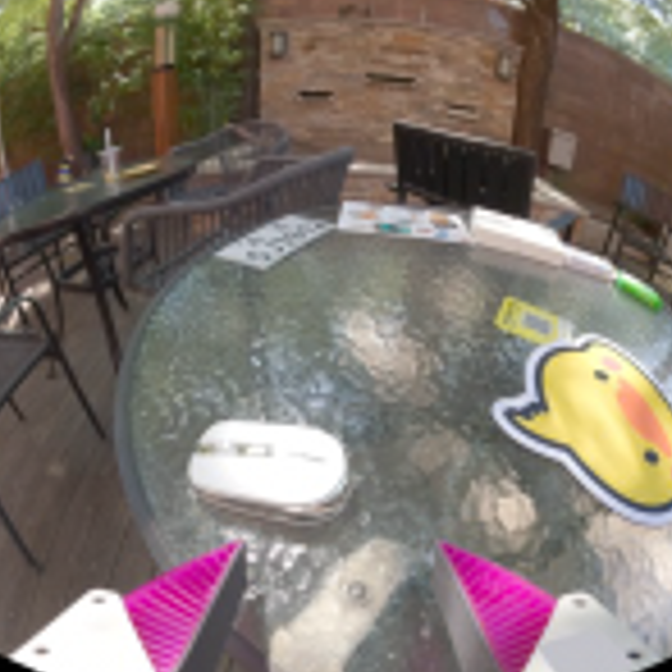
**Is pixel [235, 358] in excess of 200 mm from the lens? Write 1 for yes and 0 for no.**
1

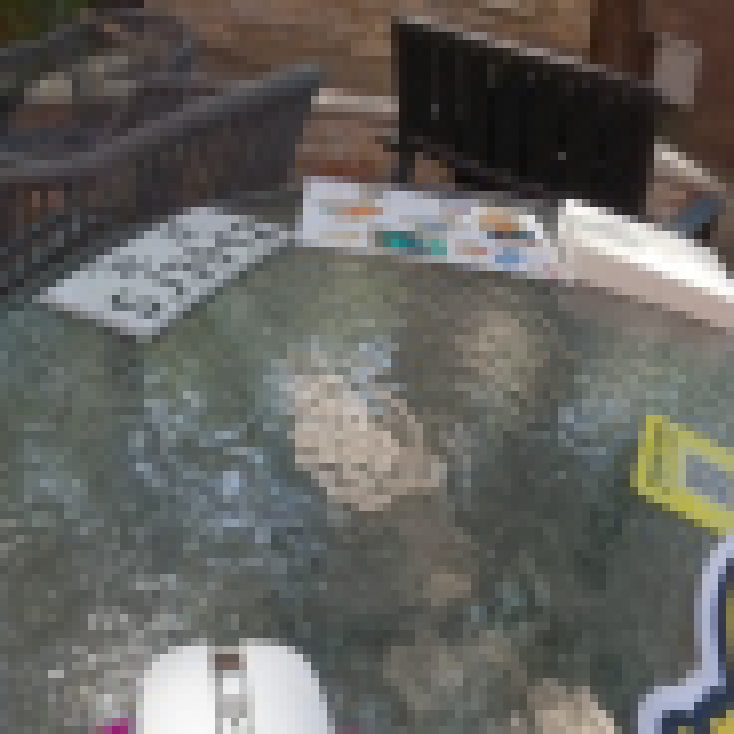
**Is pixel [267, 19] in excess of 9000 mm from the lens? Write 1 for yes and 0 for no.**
0

